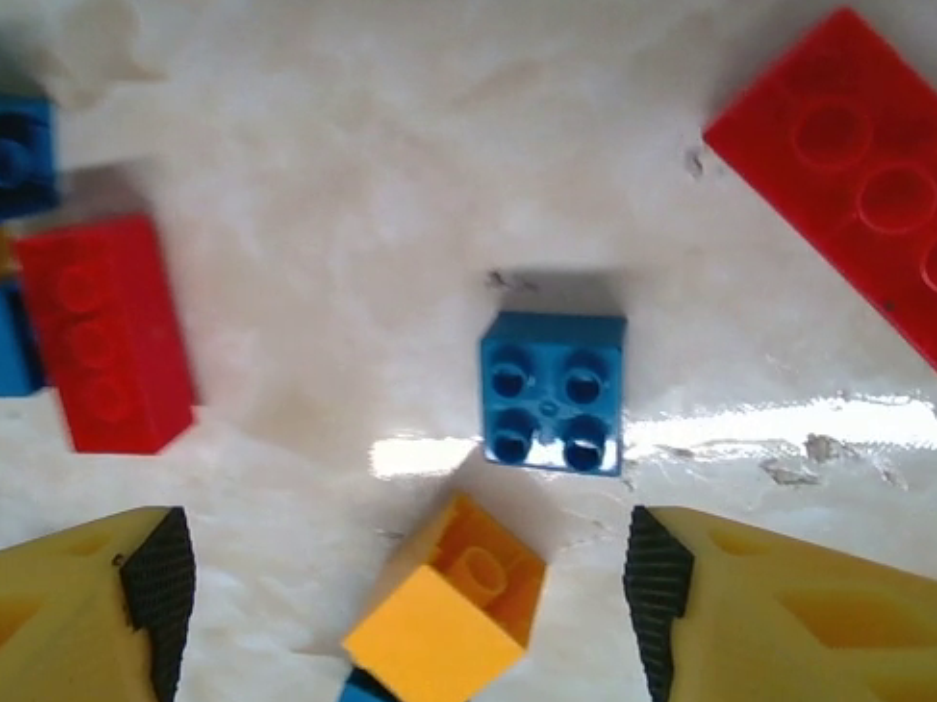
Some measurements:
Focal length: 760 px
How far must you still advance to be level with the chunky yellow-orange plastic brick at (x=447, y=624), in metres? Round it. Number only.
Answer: 0.05
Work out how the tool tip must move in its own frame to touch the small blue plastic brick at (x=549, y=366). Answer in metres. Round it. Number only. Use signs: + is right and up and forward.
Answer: [0.03, -0.02, 0.07]
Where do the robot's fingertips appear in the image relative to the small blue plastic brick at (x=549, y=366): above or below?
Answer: below
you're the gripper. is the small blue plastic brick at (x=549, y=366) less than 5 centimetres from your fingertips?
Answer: no
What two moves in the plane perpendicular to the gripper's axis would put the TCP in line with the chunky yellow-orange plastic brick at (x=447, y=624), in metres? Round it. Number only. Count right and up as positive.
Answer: [0.01, -0.08]
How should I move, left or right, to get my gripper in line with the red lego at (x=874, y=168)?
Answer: right
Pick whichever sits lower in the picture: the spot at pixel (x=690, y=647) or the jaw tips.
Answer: the spot at pixel (x=690, y=647)
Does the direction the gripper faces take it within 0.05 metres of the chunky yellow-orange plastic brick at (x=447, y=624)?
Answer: no
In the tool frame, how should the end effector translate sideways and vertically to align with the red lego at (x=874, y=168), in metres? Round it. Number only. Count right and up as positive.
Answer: [0.08, 0.03]
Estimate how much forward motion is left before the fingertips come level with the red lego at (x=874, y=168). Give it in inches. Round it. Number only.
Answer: 2
